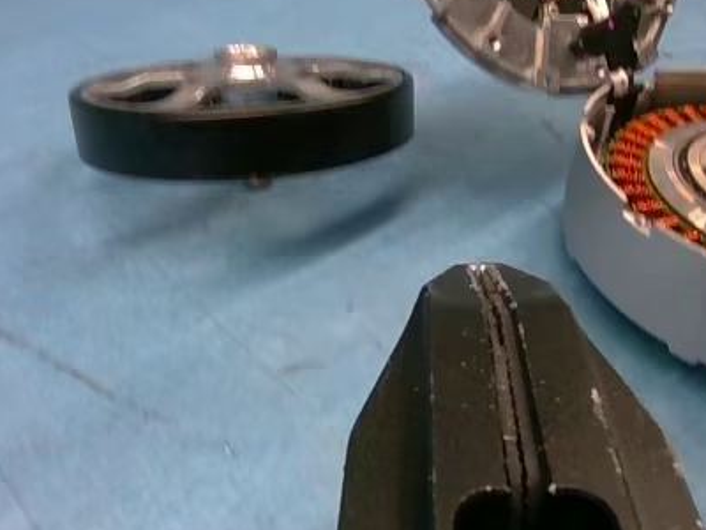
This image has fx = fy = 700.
Question: How far does the camera sit from the surface at column 581, row 456? I need it in meters.
Answer: The range from the camera to the surface at column 581, row 456 is 0.062 m.

Question: Would you say the surface at column 488, row 449 lies more than 0.03 m from where the camera is?
Answer: yes

Question: When you look at this photo, can you tell me which of the two, the surface at column 396, row 401 or the surface at column 43, row 105, is positioned farther away from the camera that took it?
Answer: Measured from the camera, the farther of the surface at column 396, row 401 and the surface at column 43, row 105 is the surface at column 43, row 105.

Question: Distance from camera to the surface at column 337, row 73: does it exceed 0.1 m?
Answer: yes

Question: Which lies at a shorter distance from the camera: the surface at column 454, row 456 or the surface at column 380, row 99?
Answer: Depth-wise, of the surface at column 454, row 456 and the surface at column 380, row 99, the nearer is the surface at column 454, row 456.

Question: How far is the surface at column 454, row 456 from the surface at column 488, row 449? I need it in meters.
Answer: The distance from the surface at column 454, row 456 to the surface at column 488, row 449 is 0.003 m.

Question: Distance of the surface at column 581, row 456 relative to the surface at column 396, row 401? I need it in meters.
Answer: Measured point to point, the surface at column 396, row 401 and the surface at column 581, row 456 are 0.019 m apart.

Question: Find the distance between the surface at column 43, row 105 and the surface at column 380, row 99. I need it in meters.
Answer: The surface at column 43, row 105 and the surface at column 380, row 99 sit about 0.122 m from each other.

